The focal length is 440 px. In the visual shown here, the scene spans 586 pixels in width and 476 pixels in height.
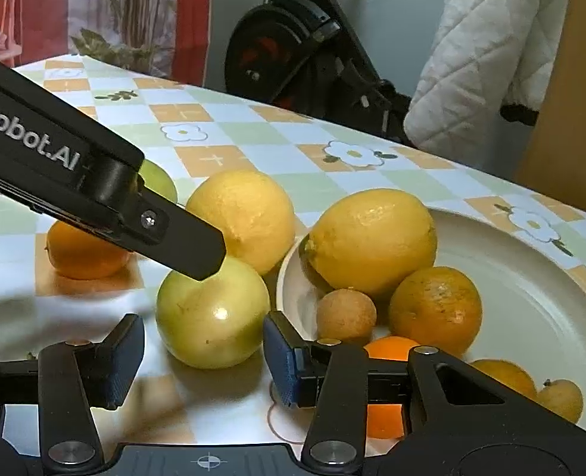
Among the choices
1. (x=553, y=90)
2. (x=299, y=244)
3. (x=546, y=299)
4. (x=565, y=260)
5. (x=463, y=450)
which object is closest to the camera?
(x=463, y=450)

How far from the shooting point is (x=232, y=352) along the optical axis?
16.0cm

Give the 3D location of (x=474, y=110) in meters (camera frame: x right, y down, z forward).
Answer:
(0.320, -0.211, 0.704)

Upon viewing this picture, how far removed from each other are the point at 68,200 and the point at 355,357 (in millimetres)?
68

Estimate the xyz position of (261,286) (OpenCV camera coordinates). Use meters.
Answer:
(-0.012, 0.019, 0.173)

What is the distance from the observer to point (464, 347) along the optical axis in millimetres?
173

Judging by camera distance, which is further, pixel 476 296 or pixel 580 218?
pixel 580 218

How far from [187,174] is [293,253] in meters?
0.14

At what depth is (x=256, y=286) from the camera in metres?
0.17

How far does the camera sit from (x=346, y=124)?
116.0cm

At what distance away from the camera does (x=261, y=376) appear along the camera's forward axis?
0.18m

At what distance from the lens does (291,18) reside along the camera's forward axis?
1.12m

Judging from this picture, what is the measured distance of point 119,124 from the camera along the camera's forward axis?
36.6cm

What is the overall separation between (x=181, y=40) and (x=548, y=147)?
0.88 metres

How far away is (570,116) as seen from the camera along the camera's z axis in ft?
1.63

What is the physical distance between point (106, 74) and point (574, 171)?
0.63 m

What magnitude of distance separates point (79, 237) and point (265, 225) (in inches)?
3.30

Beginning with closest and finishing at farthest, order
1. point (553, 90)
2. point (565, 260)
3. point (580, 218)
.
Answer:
point (565, 260)
point (580, 218)
point (553, 90)

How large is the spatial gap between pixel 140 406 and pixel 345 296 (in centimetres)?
9.6

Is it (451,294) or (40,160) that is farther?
(451,294)

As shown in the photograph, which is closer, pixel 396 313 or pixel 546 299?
pixel 396 313

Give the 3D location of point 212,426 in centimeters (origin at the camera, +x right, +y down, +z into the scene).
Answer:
(-2.8, 7.1, 15.6)

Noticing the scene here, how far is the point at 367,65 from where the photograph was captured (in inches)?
41.32
